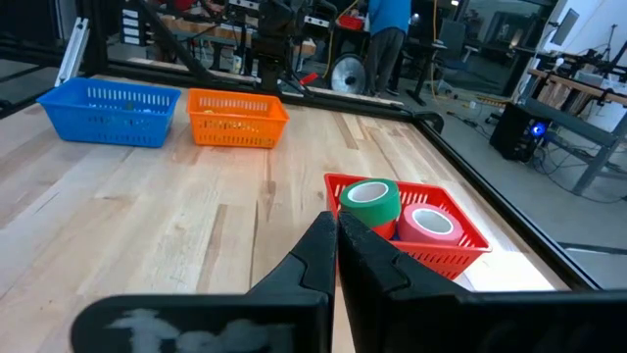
Is the distance from the camera to point (239, 280) greater than the distance to point (535, 129)? (Y/N)
Answer: N.
Compute the depth of point (595, 112) in camera coordinates. (in cm)
Answer: 284
Let me know the depth of point (94, 59). (in cm)
Answer: 65
What's the depth of point (68, 322) in this frame (cm)?
Answer: 22
Would you say point (596, 123) lies more than 400 centimeters from where the camera is? (Y/N)
Answer: N.
